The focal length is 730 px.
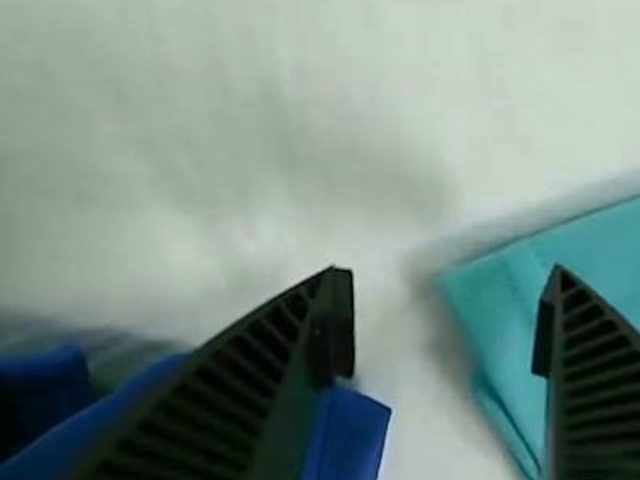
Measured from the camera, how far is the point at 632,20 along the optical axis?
4.61 inches

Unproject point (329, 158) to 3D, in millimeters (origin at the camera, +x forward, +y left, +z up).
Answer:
(133, -2, 15)

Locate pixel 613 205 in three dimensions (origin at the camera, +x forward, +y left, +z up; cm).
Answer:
(13.6, -5.6, 0.6)

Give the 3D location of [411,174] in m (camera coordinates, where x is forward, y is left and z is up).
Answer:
(0.134, -0.017, 0.012)

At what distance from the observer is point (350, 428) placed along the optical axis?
0.512ft

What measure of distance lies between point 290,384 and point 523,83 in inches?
2.53

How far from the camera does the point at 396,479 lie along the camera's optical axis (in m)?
0.177

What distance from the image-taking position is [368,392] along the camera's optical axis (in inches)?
6.42

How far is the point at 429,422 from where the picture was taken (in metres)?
0.167

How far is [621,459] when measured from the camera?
0.083 meters

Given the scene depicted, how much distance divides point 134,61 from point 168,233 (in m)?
0.034

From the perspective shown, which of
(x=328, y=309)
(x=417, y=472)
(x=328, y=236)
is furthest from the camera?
(x=417, y=472)

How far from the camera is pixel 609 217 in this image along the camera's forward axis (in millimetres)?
135

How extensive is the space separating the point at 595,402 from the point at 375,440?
72 millimetres

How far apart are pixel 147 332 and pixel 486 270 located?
7.0cm

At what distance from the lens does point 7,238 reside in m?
0.146

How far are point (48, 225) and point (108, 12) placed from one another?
0.044m

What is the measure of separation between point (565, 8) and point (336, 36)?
3.8 centimetres

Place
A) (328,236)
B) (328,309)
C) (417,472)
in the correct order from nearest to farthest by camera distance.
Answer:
(328,309) → (328,236) → (417,472)

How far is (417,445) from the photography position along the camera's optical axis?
0.171 m

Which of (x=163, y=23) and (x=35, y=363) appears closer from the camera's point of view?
(x=163, y=23)

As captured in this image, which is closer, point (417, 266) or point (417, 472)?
point (417, 266)

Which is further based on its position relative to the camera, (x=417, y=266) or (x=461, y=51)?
(x=417, y=266)
